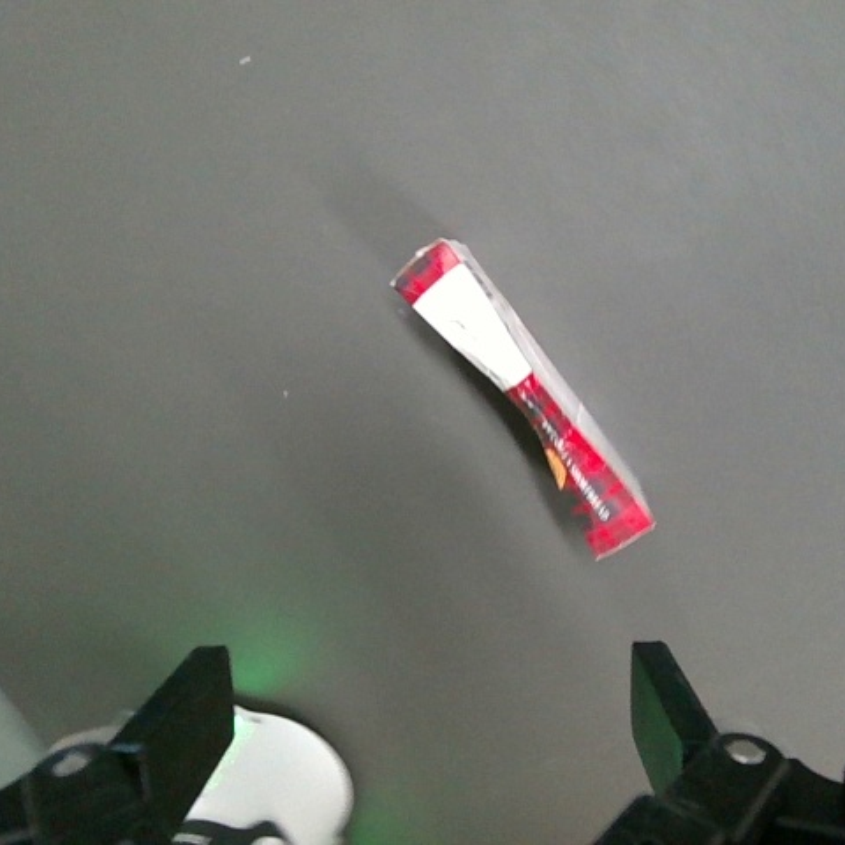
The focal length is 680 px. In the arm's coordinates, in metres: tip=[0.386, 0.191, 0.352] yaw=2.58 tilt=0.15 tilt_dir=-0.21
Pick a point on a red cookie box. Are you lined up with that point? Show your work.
Red cookie box: at (525, 396)
Where the gripper would land: (522, 400)
Gap right in the image ≈ 0.008 m
Gap up in the image ≈ 0.021 m
Image right, in the arm's axes = (cos(yaw), sin(yaw)) = (cos(2.58), sin(2.58)) = (-0.846, 0.533)
Image up, in the arm's axes = (-sin(yaw), cos(yaw)) = (-0.533, -0.846)
Move = gap right · image right + gap up · image up = 0.008 · (-0.846, 0.533) + 0.021 · (-0.533, -0.846) = (-0.018, -0.014) m
New position = tip + move = (0.386, 0.191) + (-0.018, -0.014) = (0.368, 0.177) m
Length of the move = √((-0.018)² + (-0.014)²) = 0.023 m
Lined up (within 0.02 m)? 0.023 ≥ 0.02, so no
